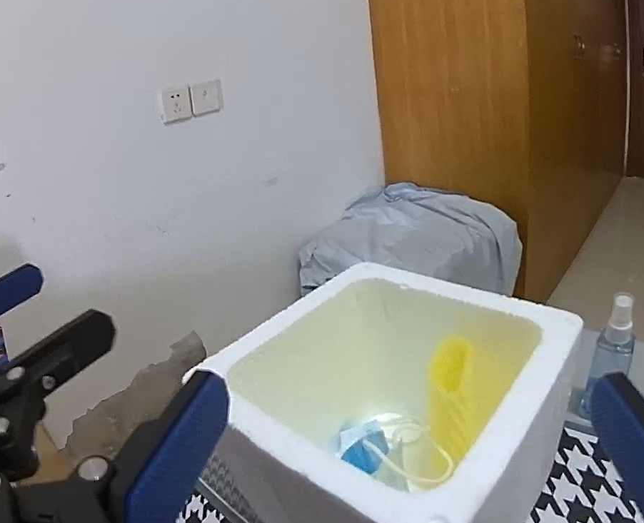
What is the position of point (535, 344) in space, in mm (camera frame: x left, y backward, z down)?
(-126, -235, 51)

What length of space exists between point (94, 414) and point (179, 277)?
1.498 ft

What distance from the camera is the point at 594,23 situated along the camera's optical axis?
1659 millimetres

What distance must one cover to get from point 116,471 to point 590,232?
8.670 feet

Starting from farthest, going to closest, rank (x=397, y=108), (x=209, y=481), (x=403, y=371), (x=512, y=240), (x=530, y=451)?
(x=397, y=108) > (x=512, y=240) > (x=209, y=481) > (x=403, y=371) > (x=530, y=451)

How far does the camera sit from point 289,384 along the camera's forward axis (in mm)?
291

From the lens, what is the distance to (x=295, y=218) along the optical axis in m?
1.411

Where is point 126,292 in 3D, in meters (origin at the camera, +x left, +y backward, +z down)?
(0.511, -1.056, 0.082)

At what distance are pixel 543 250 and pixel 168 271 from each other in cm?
131.9

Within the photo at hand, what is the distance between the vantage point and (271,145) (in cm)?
128.1

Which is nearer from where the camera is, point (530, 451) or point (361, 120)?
point (530, 451)

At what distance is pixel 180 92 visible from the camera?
3.394ft

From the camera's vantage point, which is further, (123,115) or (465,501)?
(123,115)

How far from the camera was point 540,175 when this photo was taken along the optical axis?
1.345 meters

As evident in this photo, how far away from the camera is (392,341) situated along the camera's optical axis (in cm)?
33.5

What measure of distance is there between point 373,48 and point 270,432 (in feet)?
5.083

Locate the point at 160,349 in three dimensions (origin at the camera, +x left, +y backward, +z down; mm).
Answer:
(462, -1158, 245)

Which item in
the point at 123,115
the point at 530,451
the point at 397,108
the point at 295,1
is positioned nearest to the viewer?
the point at 530,451

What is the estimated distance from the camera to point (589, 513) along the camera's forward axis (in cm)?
24.9

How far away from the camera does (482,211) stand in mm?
1352

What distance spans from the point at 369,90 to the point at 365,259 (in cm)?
67.0

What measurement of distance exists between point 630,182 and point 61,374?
374.1cm

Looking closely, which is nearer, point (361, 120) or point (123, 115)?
point (123, 115)
